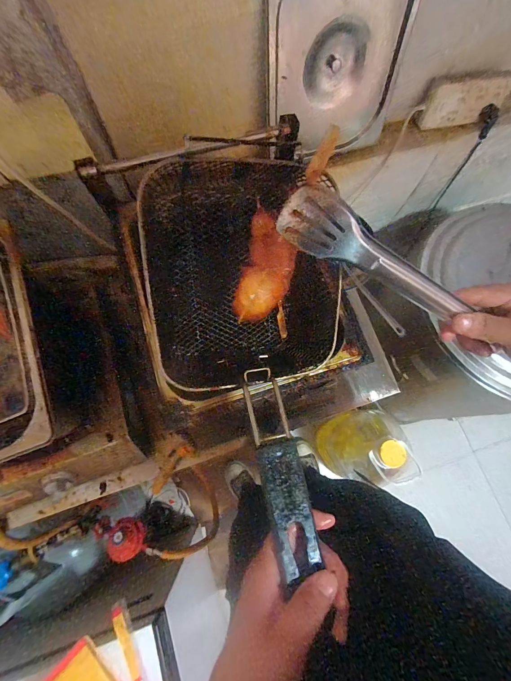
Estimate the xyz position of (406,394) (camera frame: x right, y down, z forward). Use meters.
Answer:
(0.501, 0.180, 1.011)

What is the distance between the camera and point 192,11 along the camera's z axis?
0.479m

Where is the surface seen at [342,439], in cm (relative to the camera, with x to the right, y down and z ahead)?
(40.3, 45.9, 140.7)

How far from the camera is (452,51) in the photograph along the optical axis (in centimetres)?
64.2

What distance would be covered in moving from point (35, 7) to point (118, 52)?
15.5 centimetres

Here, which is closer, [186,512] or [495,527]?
[186,512]

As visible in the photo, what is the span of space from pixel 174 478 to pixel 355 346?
119.5cm

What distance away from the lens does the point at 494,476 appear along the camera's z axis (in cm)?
143.2

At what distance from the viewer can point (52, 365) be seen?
0.500 metres

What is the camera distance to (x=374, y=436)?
1345 mm

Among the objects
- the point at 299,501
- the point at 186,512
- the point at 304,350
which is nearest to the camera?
the point at 299,501

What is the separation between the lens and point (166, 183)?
34.7 cm

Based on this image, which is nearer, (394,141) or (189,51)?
(189,51)

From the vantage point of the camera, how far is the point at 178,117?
58.5 centimetres

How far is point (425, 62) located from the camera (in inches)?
24.78

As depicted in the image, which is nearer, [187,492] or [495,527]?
[187,492]

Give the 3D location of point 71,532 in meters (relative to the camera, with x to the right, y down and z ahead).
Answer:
(-0.453, 0.472, 0.748)

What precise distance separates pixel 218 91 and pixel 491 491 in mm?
1919

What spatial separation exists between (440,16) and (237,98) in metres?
0.413

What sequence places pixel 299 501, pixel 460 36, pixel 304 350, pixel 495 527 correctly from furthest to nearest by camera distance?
1. pixel 495 527
2. pixel 460 36
3. pixel 304 350
4. pixel 299 501

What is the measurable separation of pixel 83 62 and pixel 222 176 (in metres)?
0.351

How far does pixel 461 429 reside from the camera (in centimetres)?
147.2

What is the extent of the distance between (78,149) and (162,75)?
20.9 centimetres
